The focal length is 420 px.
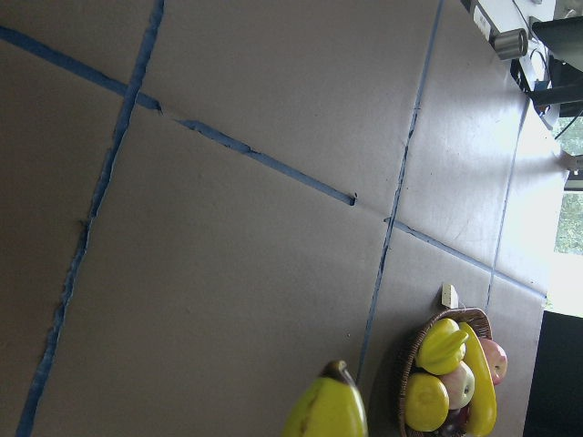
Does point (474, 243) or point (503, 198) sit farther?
point (503, 198)

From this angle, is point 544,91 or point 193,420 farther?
point 544,91

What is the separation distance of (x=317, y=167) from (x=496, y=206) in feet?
1.77

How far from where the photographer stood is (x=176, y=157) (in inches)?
14.55

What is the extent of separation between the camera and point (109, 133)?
0.33 meters

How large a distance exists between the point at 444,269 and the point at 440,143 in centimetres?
21.5

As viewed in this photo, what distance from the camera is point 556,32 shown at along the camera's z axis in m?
0.86

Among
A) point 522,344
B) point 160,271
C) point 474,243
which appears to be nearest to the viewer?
point 160,271

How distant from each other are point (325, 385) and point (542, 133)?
1103 millimetres

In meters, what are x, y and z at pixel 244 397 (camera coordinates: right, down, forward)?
(-0.050, 0.184, 0.442)

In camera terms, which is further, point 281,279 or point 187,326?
point 281,279

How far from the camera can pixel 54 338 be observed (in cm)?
31.2

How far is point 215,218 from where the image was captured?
40.1cm

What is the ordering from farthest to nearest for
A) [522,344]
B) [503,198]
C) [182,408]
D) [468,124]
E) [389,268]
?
[522,344] → [503,198] → [468,124] → [389,268] → [182,408]

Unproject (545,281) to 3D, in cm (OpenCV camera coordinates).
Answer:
(67.8, 16.3, 113.2)

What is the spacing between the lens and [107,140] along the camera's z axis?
32.9 centimetres

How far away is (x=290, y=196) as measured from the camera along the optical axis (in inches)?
18.38

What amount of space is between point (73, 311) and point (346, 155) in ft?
1.14

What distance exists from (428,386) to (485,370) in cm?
13.9

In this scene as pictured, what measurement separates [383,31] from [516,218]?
0.60 m

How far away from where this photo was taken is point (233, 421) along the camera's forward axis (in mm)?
435

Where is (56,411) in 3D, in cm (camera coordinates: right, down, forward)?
(-17.6, 14.4, 31.6)

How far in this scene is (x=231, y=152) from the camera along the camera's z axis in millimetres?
409
